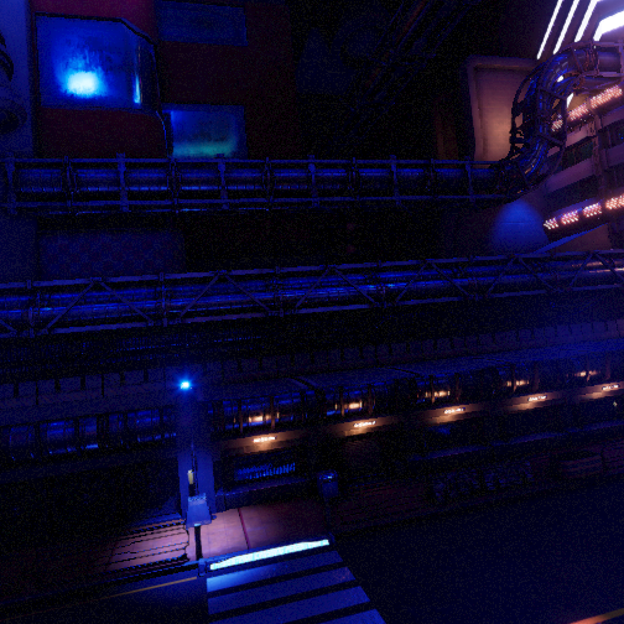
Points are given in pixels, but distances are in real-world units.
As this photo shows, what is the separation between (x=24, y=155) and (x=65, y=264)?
5767 mm

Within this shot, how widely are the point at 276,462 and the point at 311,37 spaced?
40.2 metres

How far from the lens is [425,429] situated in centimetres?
2164

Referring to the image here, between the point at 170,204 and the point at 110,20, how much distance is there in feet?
38.2

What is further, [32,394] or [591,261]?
[591,261]

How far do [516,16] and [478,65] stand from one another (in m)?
8.44

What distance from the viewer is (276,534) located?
601 inches

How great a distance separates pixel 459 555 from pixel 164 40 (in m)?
37.8

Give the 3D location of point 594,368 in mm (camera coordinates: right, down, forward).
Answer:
(16230, 3264, 24471)

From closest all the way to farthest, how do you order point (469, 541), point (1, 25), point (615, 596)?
point (615, 596) < point (469, 541) < point (1, 25)

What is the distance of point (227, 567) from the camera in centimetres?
1351

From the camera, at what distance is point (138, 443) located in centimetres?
1730

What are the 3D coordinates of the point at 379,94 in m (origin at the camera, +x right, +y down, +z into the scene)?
(4.60, -15.29, 28.28)

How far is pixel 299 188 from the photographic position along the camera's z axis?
22.5m

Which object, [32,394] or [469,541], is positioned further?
[32,394]

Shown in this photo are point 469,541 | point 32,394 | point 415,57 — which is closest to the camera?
point 469,541

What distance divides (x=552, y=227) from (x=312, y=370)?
89.6ft

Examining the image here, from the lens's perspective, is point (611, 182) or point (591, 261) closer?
point (591, 261)

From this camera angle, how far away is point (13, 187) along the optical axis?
57.6 feet

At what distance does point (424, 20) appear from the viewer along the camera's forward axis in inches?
884

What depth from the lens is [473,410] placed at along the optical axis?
849 inches

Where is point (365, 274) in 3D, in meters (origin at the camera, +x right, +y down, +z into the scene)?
(2.59, -1.89, 20.08)

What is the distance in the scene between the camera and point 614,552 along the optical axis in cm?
1345
